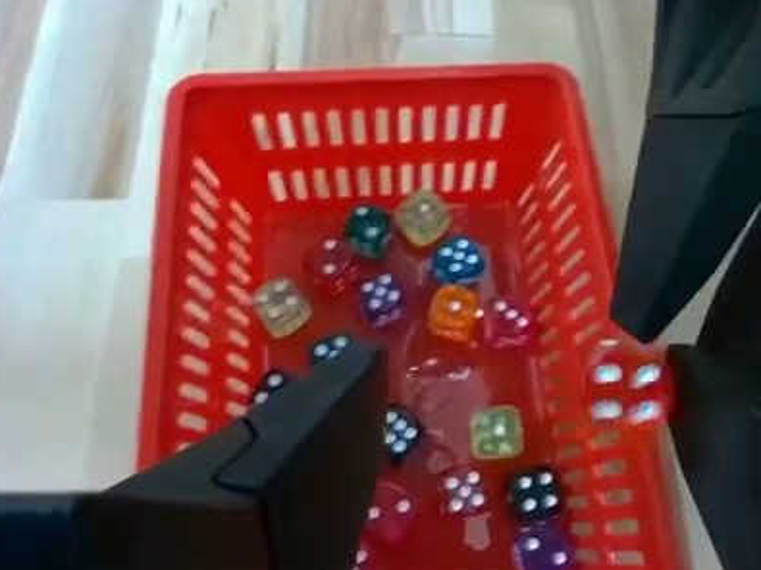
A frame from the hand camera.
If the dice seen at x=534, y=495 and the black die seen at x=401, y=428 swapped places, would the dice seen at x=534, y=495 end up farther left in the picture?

yes

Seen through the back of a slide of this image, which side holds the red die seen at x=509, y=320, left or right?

left

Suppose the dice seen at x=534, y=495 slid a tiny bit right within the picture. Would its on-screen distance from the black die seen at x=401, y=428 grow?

yes

